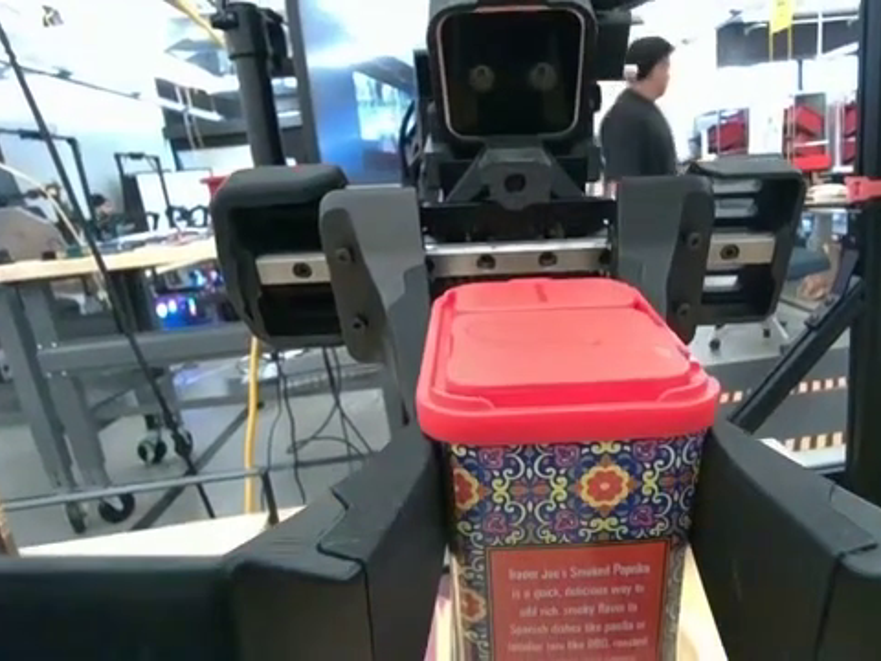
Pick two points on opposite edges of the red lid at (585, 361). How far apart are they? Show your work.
Actual size ≈ 4.3 cm
Edges: (423, 361), (694, 361)
Size in pixels = 694 − 423 = 271 px
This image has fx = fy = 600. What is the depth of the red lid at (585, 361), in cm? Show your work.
Distance = focal length × actual size / size in pixels = 600 × 4.3 / 271 = 9.5 cm
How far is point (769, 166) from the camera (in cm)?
18.3
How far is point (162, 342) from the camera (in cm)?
202.9
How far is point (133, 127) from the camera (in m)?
4.447
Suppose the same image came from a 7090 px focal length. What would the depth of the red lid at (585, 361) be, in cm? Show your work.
Distance = focal length × actual size / size in pixels = 7090 × 4.3 / 271 = 112.5 cm
